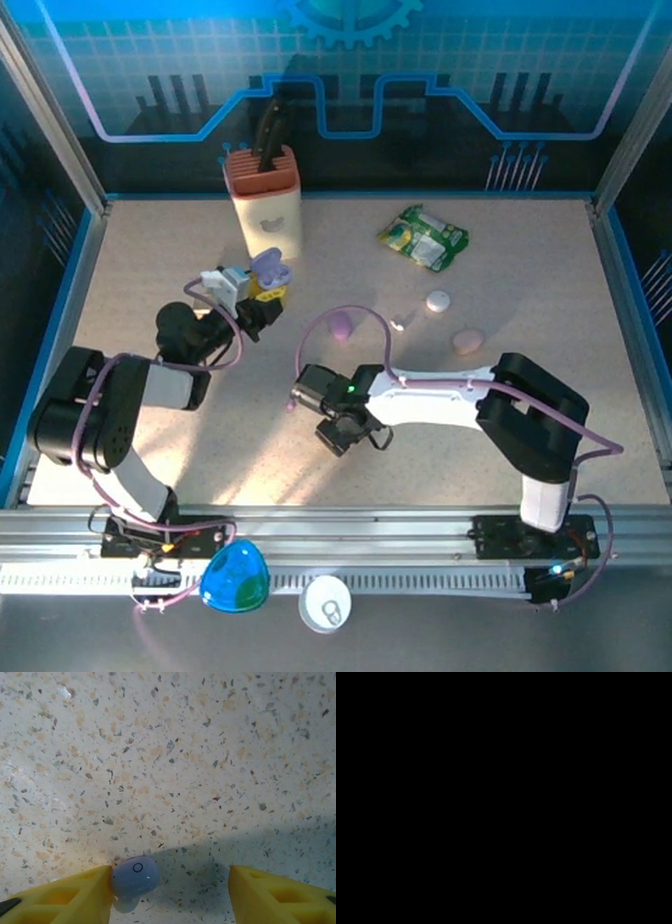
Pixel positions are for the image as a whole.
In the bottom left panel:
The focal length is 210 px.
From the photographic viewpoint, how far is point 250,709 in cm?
8.5

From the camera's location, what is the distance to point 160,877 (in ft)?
0.32

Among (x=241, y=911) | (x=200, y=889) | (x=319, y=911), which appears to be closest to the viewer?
(x=319, y=911)

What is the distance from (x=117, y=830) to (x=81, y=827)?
0.051ft

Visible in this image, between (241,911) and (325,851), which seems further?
(325,851)

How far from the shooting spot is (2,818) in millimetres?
84

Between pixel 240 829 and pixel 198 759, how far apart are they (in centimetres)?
3.9

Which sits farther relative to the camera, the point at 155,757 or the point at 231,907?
the point at 231,907

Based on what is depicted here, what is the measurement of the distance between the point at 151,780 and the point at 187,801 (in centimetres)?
1.8

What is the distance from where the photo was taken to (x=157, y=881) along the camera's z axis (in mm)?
88

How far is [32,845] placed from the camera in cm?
8.8

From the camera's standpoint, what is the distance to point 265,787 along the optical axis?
0.306ft

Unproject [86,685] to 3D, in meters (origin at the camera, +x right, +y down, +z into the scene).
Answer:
(-0.031, -0.043, 0.077)

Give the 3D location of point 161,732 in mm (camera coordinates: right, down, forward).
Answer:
(-3, -28, 83)

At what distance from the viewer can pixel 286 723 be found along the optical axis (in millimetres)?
88

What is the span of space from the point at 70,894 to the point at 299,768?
108 millimetres

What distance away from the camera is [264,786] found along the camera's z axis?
0.09 metres
